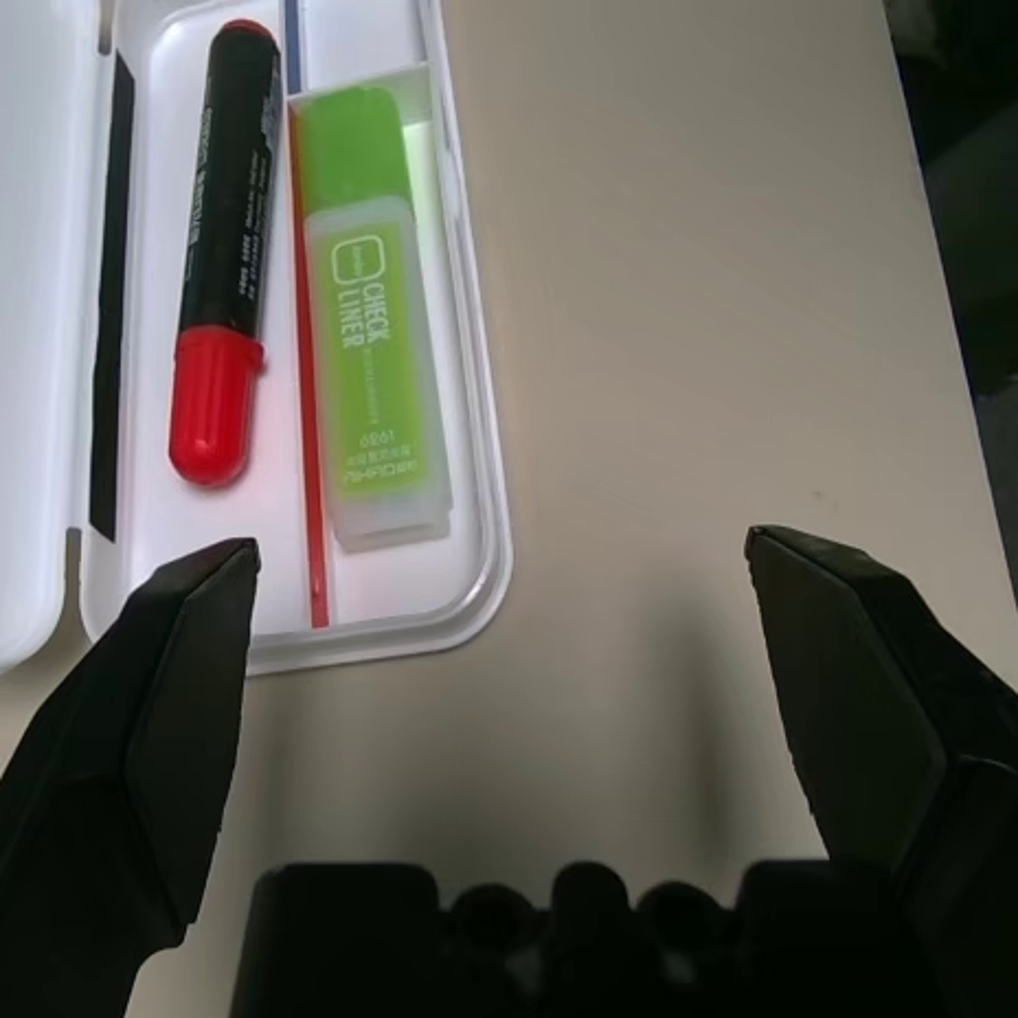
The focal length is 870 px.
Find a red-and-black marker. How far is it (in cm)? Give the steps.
Position in the image: (218, 349)
Opposite edges: (188, 250), (265, 256)
Size in pixels = √((265 − 188)² + (256 − 250)²) = 77 px
Actual size ≈ 1.7 cm
Depth = focal length × actual size / size in pixels = 870 × 1.7 / 77 = 19.2 cm
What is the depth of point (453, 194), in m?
0.202
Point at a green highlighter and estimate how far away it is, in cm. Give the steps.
Position in the image: (378, 393)
Opposite edges: (312, 323), (423, 310)
Size in pixels = √((423 − 312)² + (323 − 310)²) = 112 px
Actual size ≈ 2.4 cm
Depth = focal length × actual size / size in pixels = 870 × 2.4 / 112 = 18.6 cm
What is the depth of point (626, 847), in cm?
15.1
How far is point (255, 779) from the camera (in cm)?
16.7
